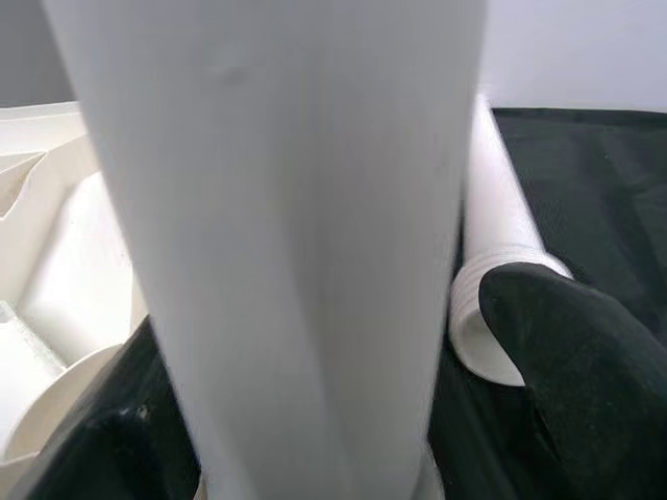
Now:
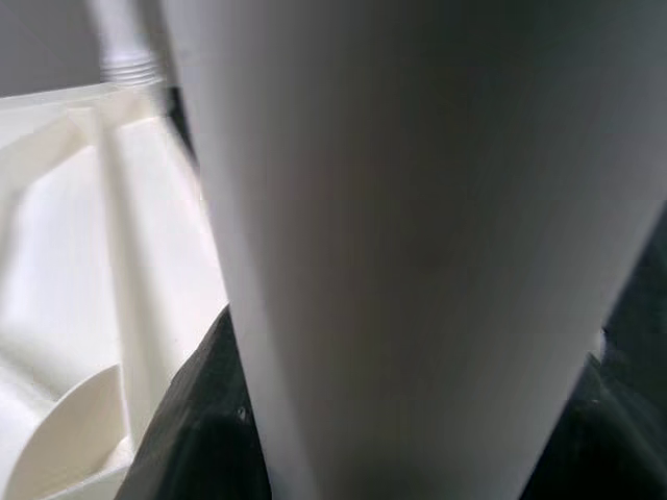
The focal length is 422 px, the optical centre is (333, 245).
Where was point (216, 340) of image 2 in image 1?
on the gripper
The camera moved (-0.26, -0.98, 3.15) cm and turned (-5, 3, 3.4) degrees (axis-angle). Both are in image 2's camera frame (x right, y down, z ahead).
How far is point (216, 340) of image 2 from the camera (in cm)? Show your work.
Match in image 1: it moves with the camera, so can't triangulate
Depth ~ 6.7 cm
